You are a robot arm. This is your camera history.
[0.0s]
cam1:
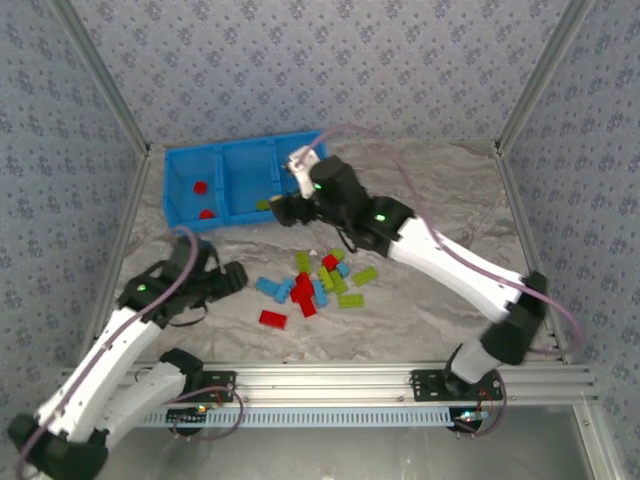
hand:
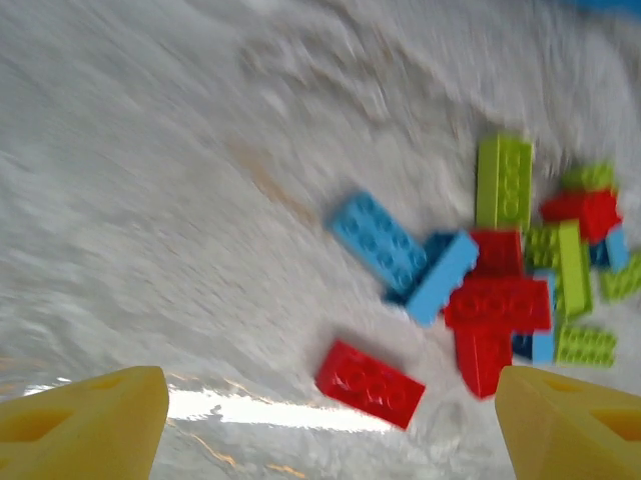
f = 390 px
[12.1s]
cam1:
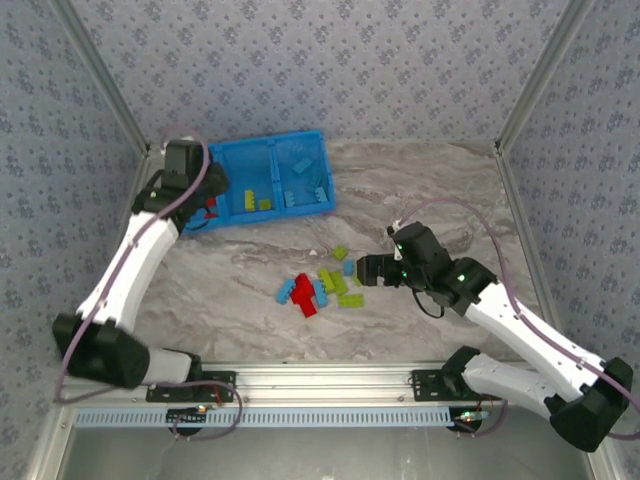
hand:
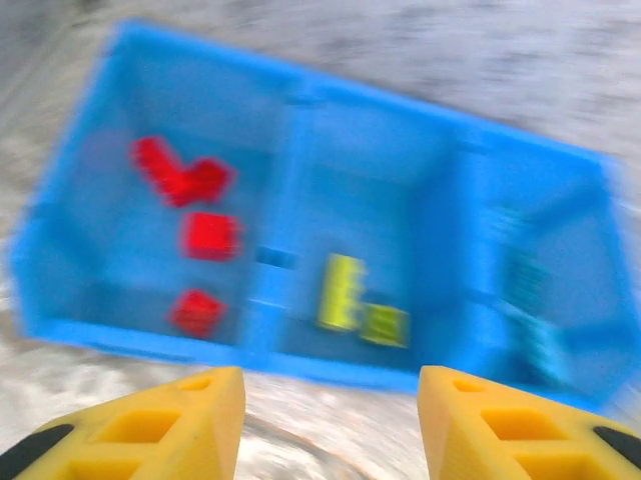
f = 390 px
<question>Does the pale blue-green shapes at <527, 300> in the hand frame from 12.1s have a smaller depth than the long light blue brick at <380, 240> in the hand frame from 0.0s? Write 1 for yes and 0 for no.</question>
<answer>0</answer>
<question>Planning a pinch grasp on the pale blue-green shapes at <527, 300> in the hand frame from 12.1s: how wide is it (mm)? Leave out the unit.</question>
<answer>44</answer>
